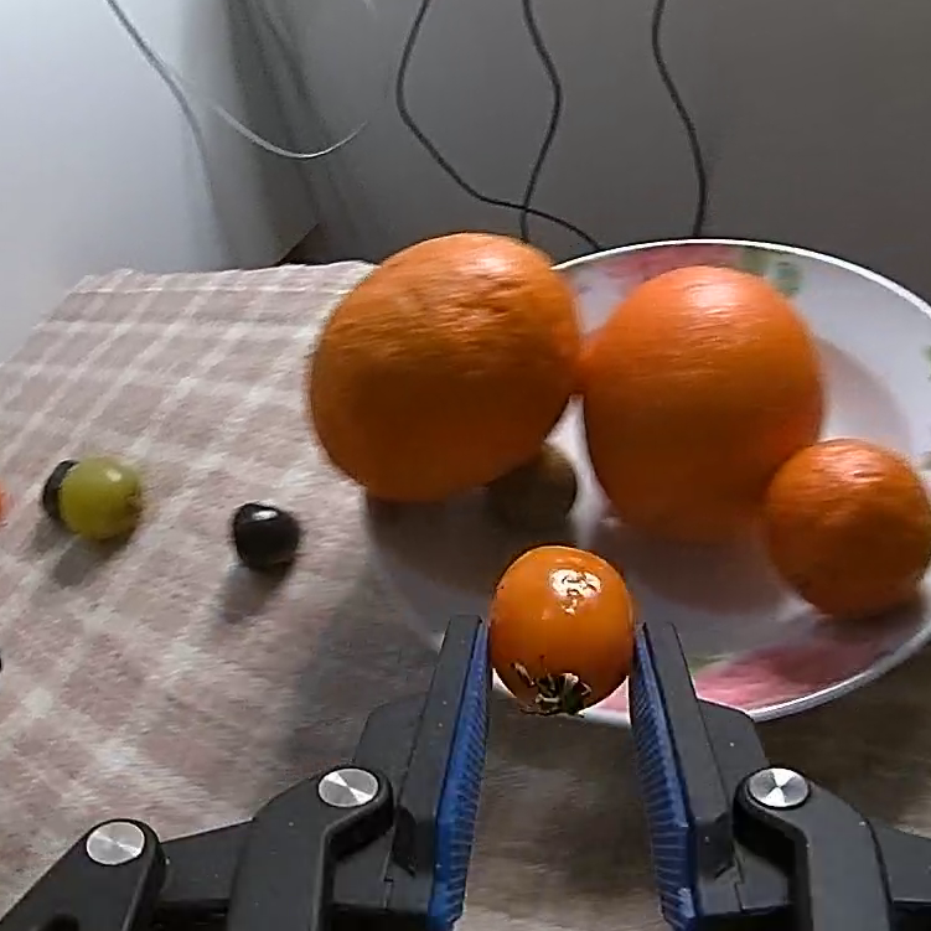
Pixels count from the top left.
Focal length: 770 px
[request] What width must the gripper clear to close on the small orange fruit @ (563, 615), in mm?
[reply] I'd say 22 millimetres.
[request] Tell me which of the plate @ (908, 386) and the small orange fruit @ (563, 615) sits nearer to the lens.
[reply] Looks like the small orange fruit.
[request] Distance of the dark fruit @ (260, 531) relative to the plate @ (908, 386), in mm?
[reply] Estimated: 201 millimetres.
